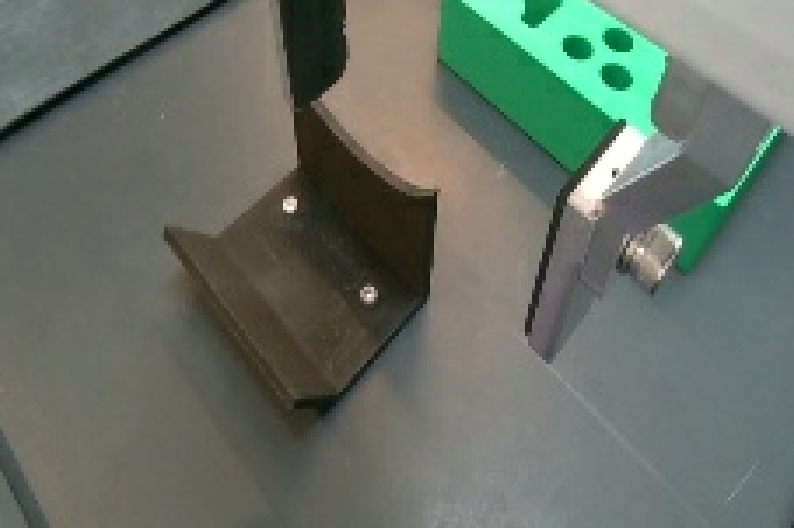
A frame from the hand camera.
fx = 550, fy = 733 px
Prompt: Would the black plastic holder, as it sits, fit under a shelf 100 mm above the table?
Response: yes

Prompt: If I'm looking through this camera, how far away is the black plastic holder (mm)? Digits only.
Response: 348

